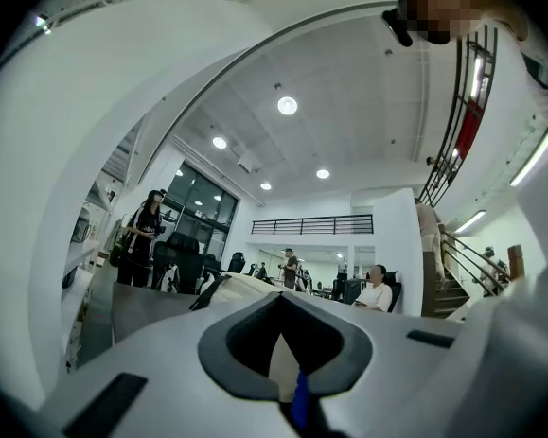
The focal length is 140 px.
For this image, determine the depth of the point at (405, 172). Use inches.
Close to 181.9in.
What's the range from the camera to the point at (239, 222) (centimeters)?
About 732.3cm.
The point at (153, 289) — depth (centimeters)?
91.8cm from the camera.
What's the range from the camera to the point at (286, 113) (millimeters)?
Roughly 3341mm.
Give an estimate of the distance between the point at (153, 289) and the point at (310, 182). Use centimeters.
My estimate is 717.8cm.
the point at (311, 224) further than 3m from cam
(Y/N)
Y
